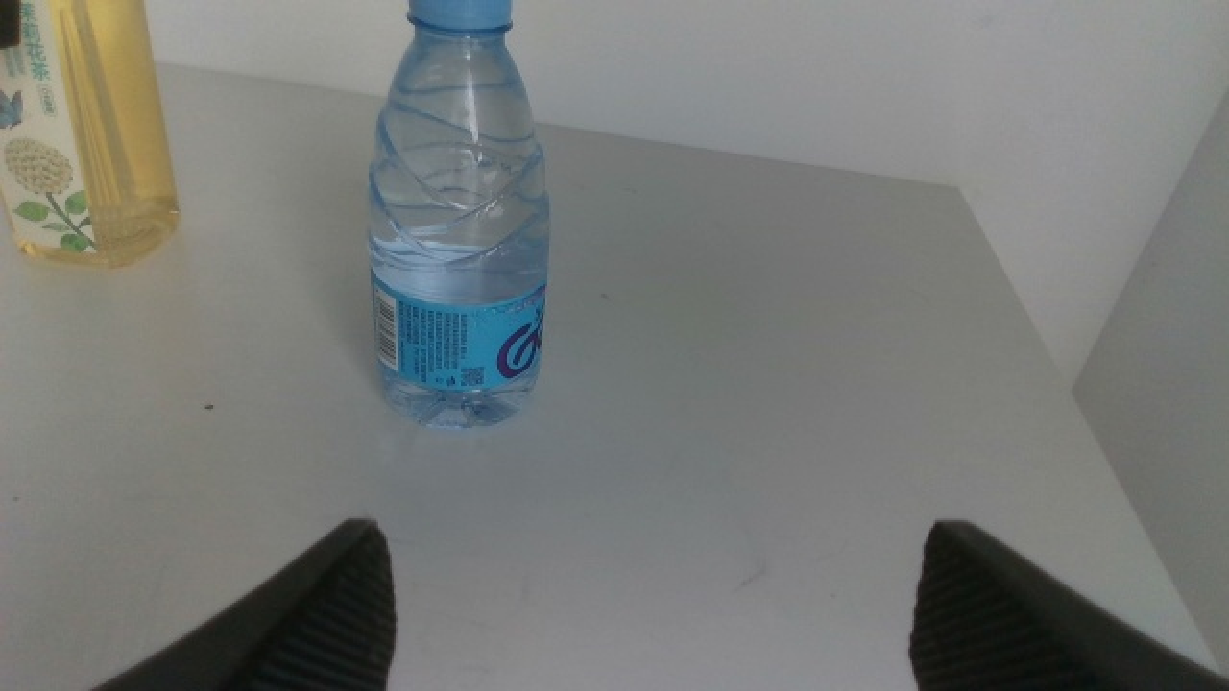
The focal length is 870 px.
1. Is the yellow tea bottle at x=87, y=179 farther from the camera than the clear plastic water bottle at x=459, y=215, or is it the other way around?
It would be the yellow tea bottle.
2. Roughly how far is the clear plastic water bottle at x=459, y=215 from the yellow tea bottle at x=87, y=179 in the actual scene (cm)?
That's roughly 19.4cm.
